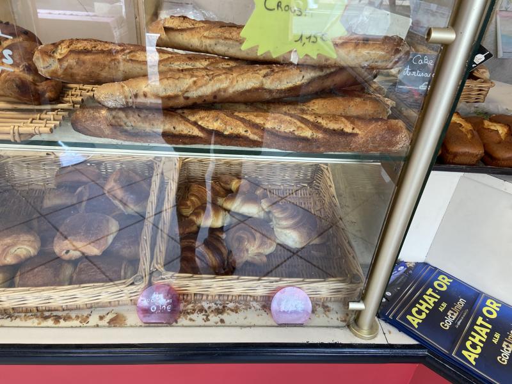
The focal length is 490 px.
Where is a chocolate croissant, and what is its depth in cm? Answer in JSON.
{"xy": [85, 235], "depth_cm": 81.9}
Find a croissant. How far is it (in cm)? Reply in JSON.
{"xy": [294, 224], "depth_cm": 90.3}
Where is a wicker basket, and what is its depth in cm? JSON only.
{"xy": [280, 264], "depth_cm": 88.5}
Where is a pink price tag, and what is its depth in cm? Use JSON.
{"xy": [159, 305], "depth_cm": 78.8}
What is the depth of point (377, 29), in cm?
71.5
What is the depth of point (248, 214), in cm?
92.6
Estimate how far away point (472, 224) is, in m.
0.906
